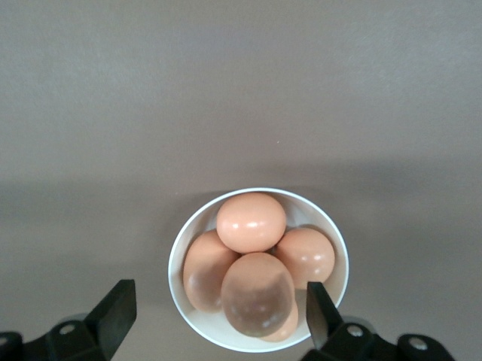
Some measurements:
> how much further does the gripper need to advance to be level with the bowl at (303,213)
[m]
About 0.037 meters along the axis.
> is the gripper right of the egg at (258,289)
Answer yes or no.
No.
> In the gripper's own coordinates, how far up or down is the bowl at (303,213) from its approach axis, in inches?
The up/down offset of the bowl at (303,213) from the tool axis, in the gripper's frame, is 1.3 inches up.
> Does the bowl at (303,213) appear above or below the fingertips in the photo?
The bowl at (303,213) appears above the fingertips in the photo.
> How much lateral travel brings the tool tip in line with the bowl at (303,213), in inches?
2.1 inches to the right to line up with the bowl at (303,213).
